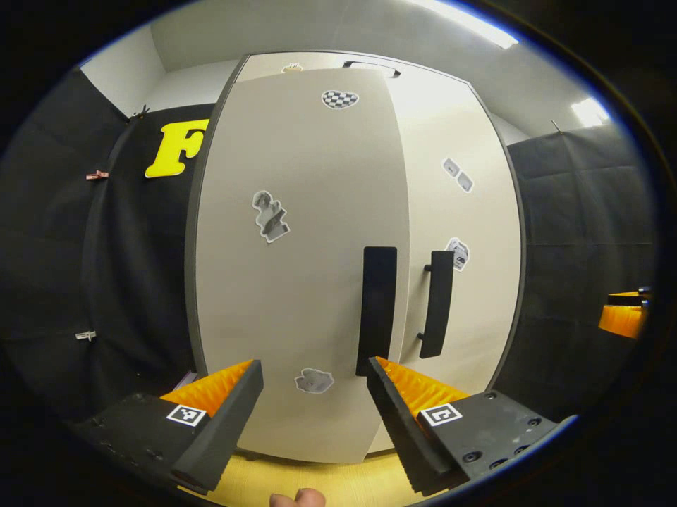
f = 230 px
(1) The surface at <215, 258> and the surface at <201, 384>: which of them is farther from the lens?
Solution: the surface at <215, 258>
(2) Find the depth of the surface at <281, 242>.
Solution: approx. 24.9 cm
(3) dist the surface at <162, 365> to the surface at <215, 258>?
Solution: approx. 85.2 cm
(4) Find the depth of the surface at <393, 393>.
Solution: approx. 9.6 cm
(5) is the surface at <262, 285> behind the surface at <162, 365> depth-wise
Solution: no
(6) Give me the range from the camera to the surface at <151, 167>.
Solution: approx. 62.5 cm
